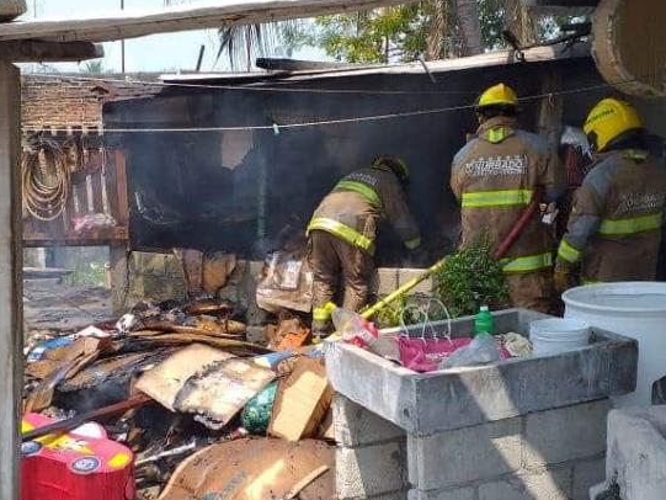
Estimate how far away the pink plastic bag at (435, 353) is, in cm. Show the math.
Opposite edges: (396, 339), (470, 341)
Real size ≈ 36.7 cm
Apparent size = sqrt((470 - 396)^2 + (341 - 339)^2) = 74 px
Focal length ≈ 880 px
Distance from the camera = focal length * real size / apparent size = 880 * 36.7 / 74 = 436.4 cm
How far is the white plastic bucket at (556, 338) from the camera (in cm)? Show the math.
Opposite edges: (529, 340), (591, 330)
Real size ≈ 28.9 cm
Apparent size = sqrt((591 - 529)^2 + (340 - 330)^2) = 63 px
Distance from the camera = focal length * real size / apparent size = 880 * 28.9 / 63 = 403.7 cm
